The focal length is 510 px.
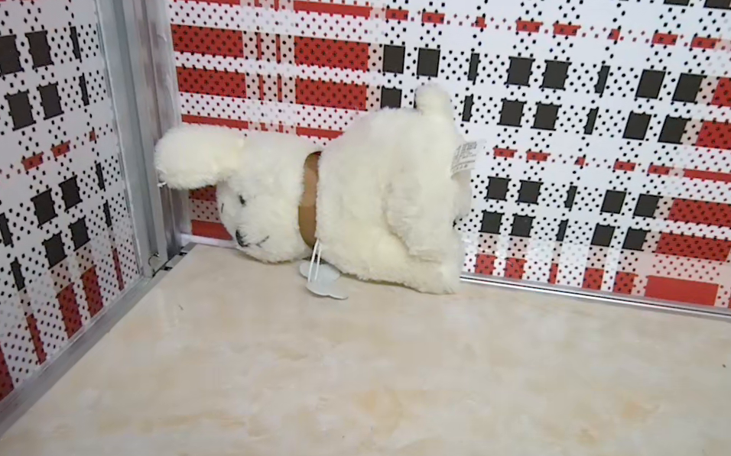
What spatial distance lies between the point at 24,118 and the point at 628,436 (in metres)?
0.458

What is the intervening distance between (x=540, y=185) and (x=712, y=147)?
14.9 centimetres

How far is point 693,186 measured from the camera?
48.0 centimetres

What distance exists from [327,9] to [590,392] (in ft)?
1.183

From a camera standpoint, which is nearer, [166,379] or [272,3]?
[166,379]

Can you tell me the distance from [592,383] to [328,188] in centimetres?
24.7

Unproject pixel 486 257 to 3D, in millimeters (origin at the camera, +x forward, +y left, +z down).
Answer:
(540, -128, 31)

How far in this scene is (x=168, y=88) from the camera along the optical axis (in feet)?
1.643

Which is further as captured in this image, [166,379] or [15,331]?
[15,331]

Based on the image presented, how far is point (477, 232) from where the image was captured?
0.532m

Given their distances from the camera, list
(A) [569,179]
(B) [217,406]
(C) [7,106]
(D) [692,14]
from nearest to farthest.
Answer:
1. (B) [217,406]
2. (C) [7,106]
3. (D) [692,14]
4. (A) [569,179]

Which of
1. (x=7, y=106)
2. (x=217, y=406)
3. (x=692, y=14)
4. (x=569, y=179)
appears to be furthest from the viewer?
(x=569, y=179)

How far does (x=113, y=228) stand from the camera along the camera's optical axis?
0.493m

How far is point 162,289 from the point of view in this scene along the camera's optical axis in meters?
0.430

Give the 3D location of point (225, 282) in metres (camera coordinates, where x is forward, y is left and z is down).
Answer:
(0.446, 0.121, 0.046)

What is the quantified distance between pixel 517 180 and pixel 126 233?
38.6 centimetres

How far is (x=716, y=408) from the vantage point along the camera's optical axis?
0.343 metres

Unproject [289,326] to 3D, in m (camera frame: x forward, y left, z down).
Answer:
(0.395, 0.058, 0.073)

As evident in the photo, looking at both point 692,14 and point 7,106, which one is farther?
point 692,14

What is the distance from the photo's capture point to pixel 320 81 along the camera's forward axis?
493 mm

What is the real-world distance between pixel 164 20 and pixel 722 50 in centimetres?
47.8

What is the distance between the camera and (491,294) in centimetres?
45.8

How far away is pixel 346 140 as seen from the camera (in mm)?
438
